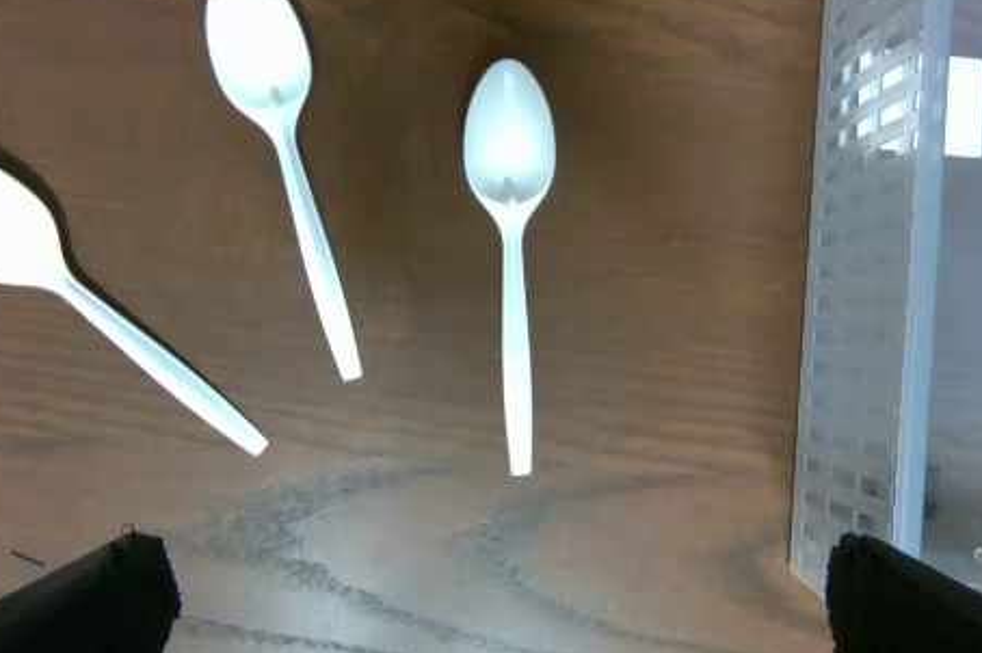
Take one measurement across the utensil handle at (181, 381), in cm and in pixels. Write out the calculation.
Physical size ≈ 10.1 cm
Edge pixels: (61, 285), (262, 446)
Size in pixels = sqrt((262 - 61)^2 + (446 - 285)^2) = 258 px
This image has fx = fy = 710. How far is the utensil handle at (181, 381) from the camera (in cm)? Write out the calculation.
Distance = focal length * physical size / size in pixels = 710 * 10.1 / 258 = 27.8 cm
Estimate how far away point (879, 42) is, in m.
0.27
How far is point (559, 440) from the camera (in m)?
0.30
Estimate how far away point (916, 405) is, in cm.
22.8
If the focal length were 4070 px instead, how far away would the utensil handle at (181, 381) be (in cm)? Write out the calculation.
Distance = focal length * physical size / size in pixels = 4070 * 10.1 / 258 = 159.3 cm
